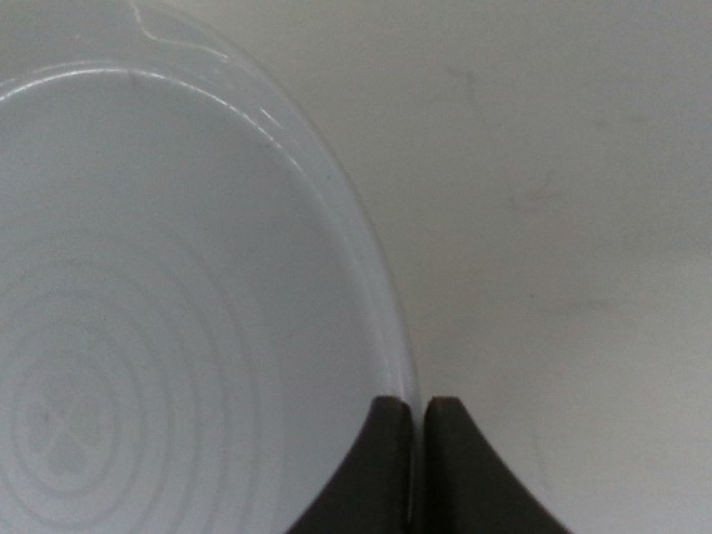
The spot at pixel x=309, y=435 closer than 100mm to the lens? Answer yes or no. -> no
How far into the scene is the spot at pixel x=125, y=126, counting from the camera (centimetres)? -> 20.2cm
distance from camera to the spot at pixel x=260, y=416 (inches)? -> 7.2in
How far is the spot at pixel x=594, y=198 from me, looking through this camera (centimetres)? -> 17.1cm
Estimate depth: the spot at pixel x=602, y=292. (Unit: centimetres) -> 16.7cm
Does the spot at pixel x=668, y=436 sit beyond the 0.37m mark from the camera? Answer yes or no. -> no
